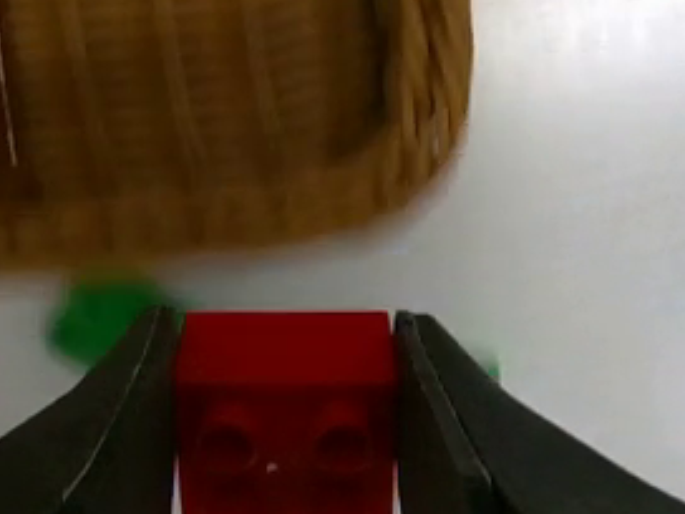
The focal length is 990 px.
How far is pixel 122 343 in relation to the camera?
0.422 feet

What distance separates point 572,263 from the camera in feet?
0.942

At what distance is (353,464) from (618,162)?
0.585ft

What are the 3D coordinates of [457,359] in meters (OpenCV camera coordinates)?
(0.014, 0.012, 0.122)

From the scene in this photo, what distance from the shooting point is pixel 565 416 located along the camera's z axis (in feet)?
0.973

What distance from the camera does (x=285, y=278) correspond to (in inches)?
11.54

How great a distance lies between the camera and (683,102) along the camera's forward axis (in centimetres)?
27.6

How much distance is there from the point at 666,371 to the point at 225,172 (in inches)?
5.48

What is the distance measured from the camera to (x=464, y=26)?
21.9 centimetres

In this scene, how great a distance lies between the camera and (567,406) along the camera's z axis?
296 mm

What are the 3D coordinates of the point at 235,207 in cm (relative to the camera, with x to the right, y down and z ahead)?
(-2.5, -1.2, 22.8)

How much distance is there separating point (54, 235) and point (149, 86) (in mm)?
62

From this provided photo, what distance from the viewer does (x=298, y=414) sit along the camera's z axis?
12.7 cm

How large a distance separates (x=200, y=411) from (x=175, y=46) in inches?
6.56

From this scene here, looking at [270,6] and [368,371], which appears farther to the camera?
[270,6]

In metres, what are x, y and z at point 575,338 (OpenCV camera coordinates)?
(0.067, 0.023, 0.292)

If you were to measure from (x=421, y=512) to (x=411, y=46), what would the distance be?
0.440 ft

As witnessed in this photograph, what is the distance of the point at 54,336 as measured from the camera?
295 millimetres

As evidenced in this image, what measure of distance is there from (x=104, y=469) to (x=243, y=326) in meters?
0.050

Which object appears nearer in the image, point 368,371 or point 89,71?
point 368,371
